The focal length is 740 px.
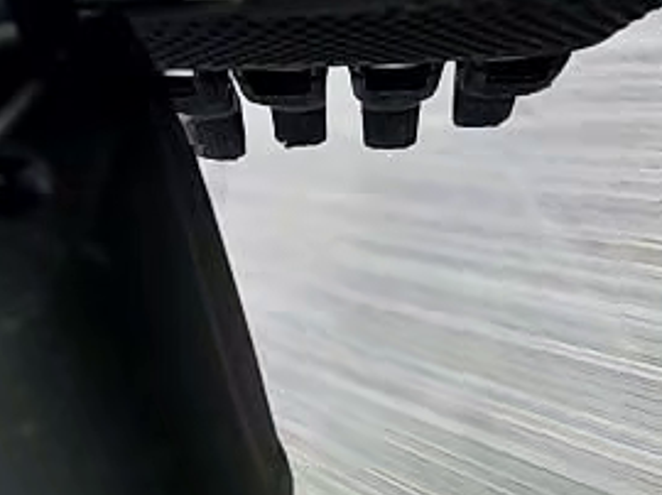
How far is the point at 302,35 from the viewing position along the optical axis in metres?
0.081

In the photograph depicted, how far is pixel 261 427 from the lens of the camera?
2.89 inches

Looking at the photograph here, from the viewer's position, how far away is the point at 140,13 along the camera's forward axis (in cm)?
6.4

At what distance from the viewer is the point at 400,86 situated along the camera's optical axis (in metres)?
0.131

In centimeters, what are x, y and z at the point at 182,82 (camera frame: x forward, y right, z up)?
(11.1, -2.2, 2.5)

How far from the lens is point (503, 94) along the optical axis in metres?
0.132

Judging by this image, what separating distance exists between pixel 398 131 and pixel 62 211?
119 mm

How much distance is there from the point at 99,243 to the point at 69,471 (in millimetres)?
18

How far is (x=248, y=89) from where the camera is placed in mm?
132

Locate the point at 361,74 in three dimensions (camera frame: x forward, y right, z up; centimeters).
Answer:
(13.0, 0.5, 3.0)

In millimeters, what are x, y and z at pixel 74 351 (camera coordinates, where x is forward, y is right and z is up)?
(53, -19, -8)

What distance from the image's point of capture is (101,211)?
5.4 cm

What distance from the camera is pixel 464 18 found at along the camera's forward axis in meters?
0.081

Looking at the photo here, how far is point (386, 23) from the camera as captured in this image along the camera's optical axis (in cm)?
8.1
